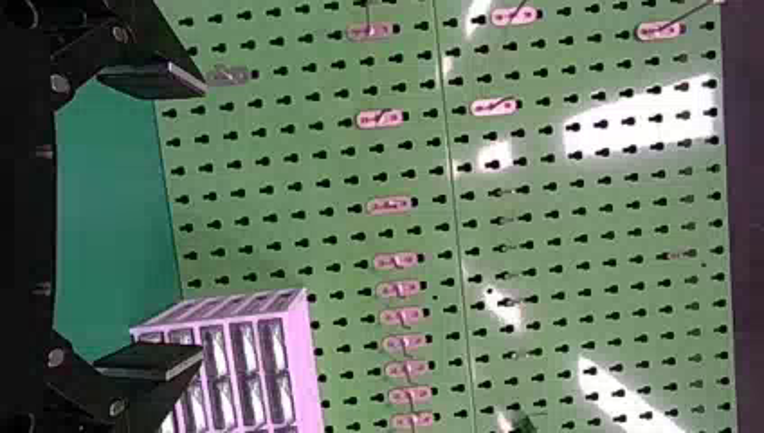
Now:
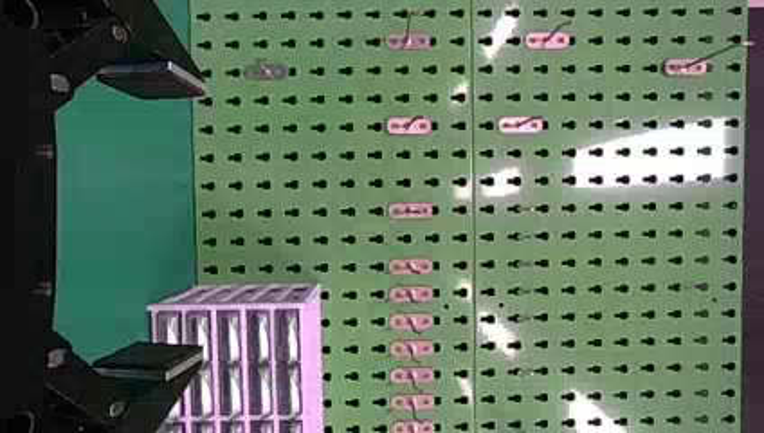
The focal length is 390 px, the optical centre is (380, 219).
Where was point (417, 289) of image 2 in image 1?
[403, 283]
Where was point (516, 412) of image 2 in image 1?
[513, 394]
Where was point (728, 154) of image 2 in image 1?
[708, 116]
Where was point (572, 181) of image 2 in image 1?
[550, 159]
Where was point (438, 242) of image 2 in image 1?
[421, 234]
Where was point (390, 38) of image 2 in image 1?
[351, 30]
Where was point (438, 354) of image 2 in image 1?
[431, 345]
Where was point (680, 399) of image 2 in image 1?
[675, 366]
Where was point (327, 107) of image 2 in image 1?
[294, 107]
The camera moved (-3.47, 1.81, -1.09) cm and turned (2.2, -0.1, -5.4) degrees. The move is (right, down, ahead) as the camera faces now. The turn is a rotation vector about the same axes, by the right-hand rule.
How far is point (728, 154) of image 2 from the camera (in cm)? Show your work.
Match in image 1: (708, 116)
Lens distortion: small
Without the rotation = (708, 116) rotated by (-2.2, 0.1, 5.4) degrees = (714, 163)
Shift in x = 714 − 728 = -14 px
Pixels from centre = 714 − 380 = 334 px
Depth = (focal length × move right − pixels from centre × move ahead) ÷ shift = (390 × (-3.47) − 334 × (-1.09)) ÷ (-14) = (-1353.3 − (-364.06)) ÷ (-14) = -989.24 ÷ (-14) = 70.7 cm
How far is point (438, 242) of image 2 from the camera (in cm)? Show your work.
Match in image 1: (421, 234)
Lens distortion: small
Without the rotation = (421, 234) rotated by (-2.2, 0.1, 5.4) degrees = (419, 253)
Shift in x = 419 − 438 = -19 px
Pixels from centre = 419 − 380 = 39 px
Depth = (focal length × move right − pixels from centre × move ahead) ÷ shift = (390 × (-3.47) − 39 × (-1.09)) ÷ (-19) = (-1353.3 − (-42.51)) ÷ (-19) = -1310.79 ÷ (-19) = 69.0 cm
